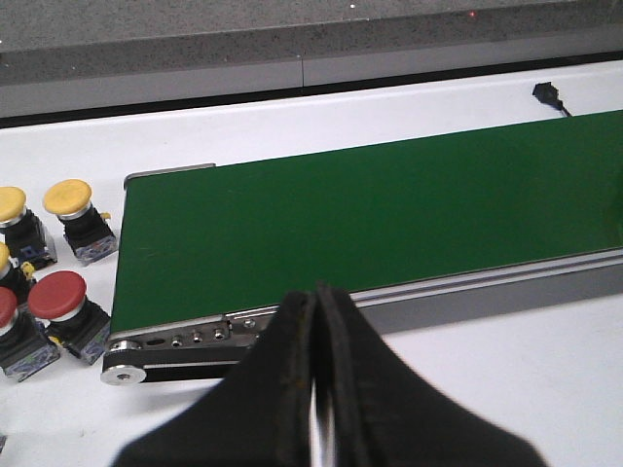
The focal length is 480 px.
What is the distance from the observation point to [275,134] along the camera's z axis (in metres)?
0.561

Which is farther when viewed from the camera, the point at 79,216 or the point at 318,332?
the point at 79,216

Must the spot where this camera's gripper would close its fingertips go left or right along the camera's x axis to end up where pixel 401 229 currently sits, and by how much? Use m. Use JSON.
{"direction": "right", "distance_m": 0.071}

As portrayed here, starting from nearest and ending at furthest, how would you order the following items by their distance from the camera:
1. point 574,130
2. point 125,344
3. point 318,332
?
point 318,332 → point 125,344 → point 574,130

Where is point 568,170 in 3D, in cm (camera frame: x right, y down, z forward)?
(22.0, -3.7, 41.5)

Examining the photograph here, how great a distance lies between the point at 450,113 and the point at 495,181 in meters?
0.198

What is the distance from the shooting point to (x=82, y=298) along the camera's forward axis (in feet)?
1.114

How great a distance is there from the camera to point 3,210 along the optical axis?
390 millimetres

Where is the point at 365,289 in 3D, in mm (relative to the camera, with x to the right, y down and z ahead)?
(38, 54, 342)

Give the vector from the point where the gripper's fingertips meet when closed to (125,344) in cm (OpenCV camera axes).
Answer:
(-12.2, 5.3, 20.0)

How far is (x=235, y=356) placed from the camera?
33.0 centimetres

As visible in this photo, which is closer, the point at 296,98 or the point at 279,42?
the point at 279,42

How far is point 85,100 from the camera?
57.3cm

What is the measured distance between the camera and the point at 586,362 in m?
0.377

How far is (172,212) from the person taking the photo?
0.394 metres

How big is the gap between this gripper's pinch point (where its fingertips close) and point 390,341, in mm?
291

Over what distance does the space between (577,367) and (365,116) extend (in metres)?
0.345

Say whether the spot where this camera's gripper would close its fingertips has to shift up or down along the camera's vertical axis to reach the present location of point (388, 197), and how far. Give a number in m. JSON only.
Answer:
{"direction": "up", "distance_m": 0.047}

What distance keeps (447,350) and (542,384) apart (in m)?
0.072

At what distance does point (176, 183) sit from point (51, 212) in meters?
0.100

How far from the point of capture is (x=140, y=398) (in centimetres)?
36.4

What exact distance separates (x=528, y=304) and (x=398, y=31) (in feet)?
1.121

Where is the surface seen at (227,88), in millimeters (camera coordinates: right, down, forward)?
(-104, -155, 592)

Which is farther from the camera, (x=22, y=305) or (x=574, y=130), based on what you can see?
(x=574, y=130)

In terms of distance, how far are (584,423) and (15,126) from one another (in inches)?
25.48

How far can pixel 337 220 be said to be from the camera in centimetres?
38.5

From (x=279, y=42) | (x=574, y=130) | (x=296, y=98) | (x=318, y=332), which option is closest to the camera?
(x=318, y=332)
